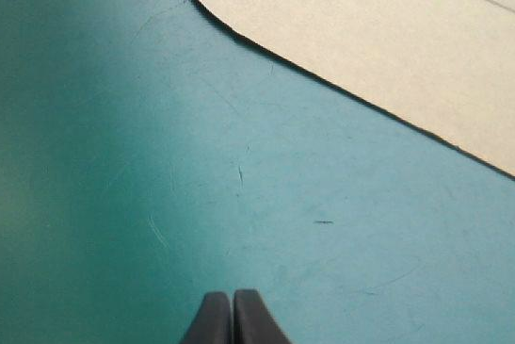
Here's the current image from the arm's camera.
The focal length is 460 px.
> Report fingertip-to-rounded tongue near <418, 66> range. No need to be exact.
198 mm
